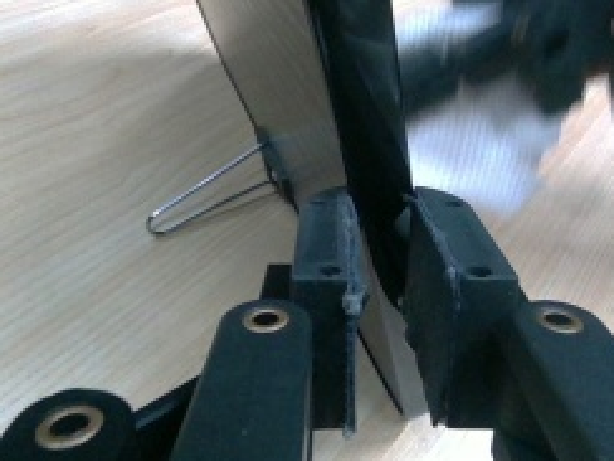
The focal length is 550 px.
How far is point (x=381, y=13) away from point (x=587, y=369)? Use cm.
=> 5.7 centimeters.
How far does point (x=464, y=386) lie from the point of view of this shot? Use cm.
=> 8.1 centimeters.
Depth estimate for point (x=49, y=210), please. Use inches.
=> 10.9 inches.
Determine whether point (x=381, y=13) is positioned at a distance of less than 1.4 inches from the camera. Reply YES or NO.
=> NO.
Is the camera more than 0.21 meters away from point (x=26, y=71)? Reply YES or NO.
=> YES.
